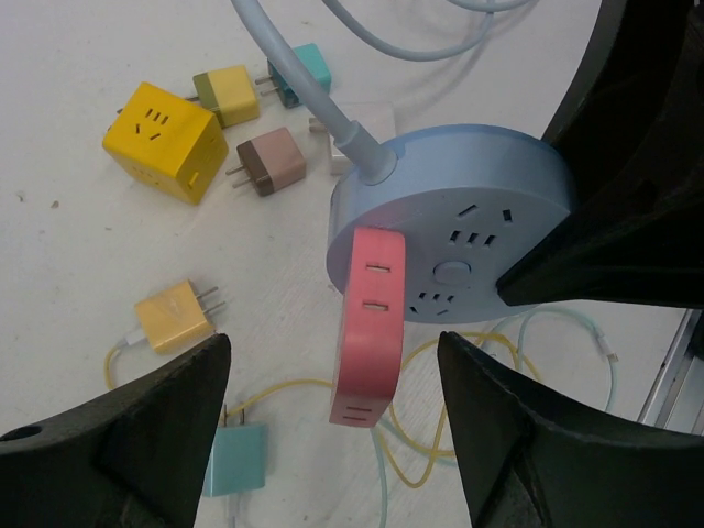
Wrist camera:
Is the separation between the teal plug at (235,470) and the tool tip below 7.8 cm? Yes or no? No
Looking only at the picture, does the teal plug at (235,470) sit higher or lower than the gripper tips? The teal plug at (235,470) is lower in the picture.
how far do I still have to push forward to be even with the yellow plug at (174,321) Looks like 9 cm.
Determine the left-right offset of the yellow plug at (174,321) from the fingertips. From here, 12 cm left.
